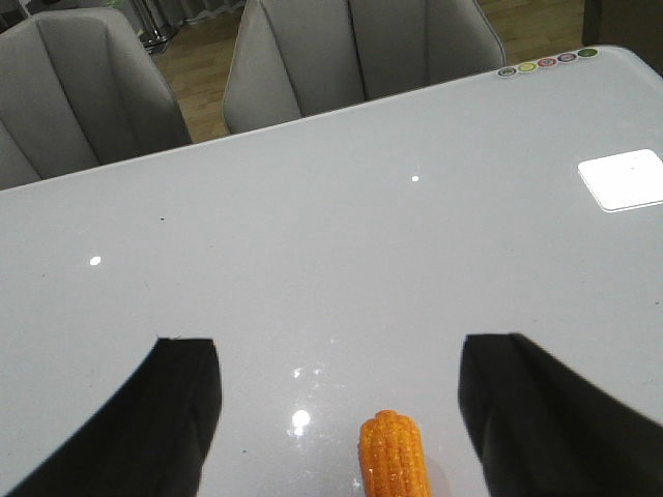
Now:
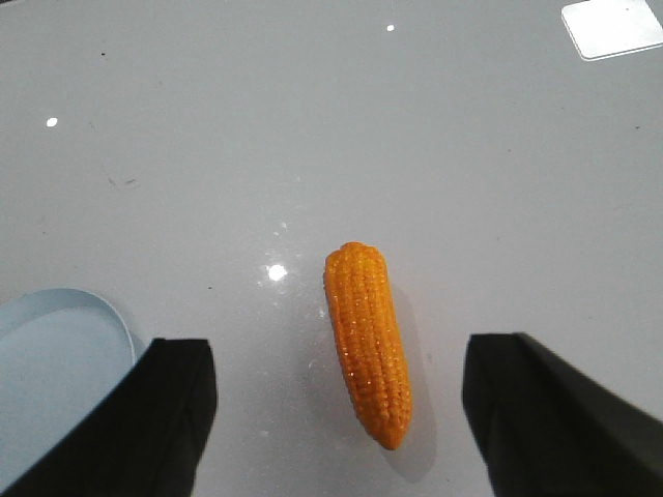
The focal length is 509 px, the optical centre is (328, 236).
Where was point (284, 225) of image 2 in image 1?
[319, 387]
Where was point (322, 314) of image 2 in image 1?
[356, 486]
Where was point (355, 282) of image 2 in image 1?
[390, 454]
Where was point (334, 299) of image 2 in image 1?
[368, 472]
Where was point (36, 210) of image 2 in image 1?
[86, 363]
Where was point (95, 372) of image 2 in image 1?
out of view
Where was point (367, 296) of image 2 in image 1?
[402, 471]
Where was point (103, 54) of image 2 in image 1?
[162, 219]
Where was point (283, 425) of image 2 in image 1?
out of view
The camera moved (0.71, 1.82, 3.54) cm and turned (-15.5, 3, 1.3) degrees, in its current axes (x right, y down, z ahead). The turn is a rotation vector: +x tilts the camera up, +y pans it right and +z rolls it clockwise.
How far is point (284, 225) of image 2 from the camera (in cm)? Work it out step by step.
Same point in image 1: (319, 387)
Lens distortion: small
Corrected for the turn = (319, 387) rotated by (15.5, -3, -1.3) degrees = (295, 246)
Shift in y = 246 − 225 = 21 px
Pixels from centre = 246 − 236 = 10 px
Depth = (focal length × move down − pixels from centre × move ahead) ÷ shift = (509 × 1.82 − 10 × 3.54) ÷ 21 = (926.38 − 35.4) ÷ 21 = 890.98 ÷ 21 = 42.4 cm
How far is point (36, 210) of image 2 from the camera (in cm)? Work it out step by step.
Same point in image 1: (86, 363)
Lens distortion: small
Corrected for the turn = (86, 363) rotated by (15.5, -3, -1.3) degrees = (62, 230)
Shift in x = 62 − 36 = 26 px
Pixels from centre = 62 − 328 = -266 px
Depth = (focal length × move right − pixels from centre × move ahead) ÷ shift = (509 × 0.71 − (-266) × 3.54) ÷ 26 = (361.39 − (-941.64)) ÷ 26 = 1303.03 ÷ 26 = 50.1 cm
